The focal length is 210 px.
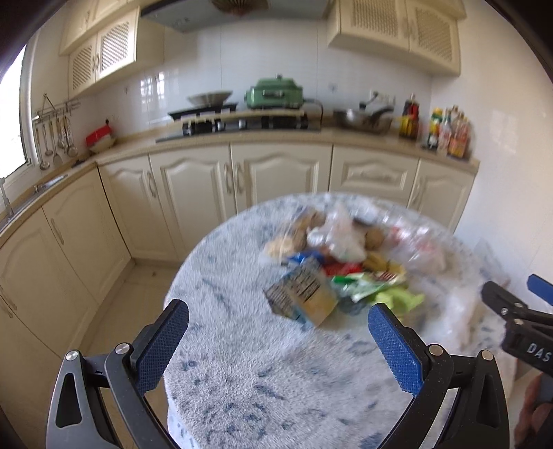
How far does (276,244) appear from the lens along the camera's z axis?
331 mm

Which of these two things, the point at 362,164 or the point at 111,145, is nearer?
the point at 362,164

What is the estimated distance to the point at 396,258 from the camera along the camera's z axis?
33.0 centimetres

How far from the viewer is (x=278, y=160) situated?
81.5 cm

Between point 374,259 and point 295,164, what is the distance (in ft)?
2.069

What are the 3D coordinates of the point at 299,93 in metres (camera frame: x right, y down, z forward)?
(0.094, -0.627, 0.756)

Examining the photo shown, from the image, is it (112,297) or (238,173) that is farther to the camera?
(112,297)

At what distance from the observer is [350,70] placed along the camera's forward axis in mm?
946

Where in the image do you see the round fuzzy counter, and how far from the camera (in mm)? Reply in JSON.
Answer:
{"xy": [241, 362], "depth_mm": 205}

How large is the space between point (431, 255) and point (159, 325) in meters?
0.375

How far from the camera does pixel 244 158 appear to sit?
81.8 centimetres

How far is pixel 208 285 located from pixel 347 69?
4.517 feet

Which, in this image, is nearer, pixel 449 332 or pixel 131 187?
pixel 449 332

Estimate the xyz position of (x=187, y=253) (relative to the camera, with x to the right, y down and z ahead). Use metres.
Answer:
(-0.518, 0.068, 1.179)

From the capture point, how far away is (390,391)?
166 mm

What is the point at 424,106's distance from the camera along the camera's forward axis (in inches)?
38.79

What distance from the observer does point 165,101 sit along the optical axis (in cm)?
111.1

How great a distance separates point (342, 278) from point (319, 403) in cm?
14.7

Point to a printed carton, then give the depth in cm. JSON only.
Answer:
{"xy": [300, 294], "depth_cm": 23.2}
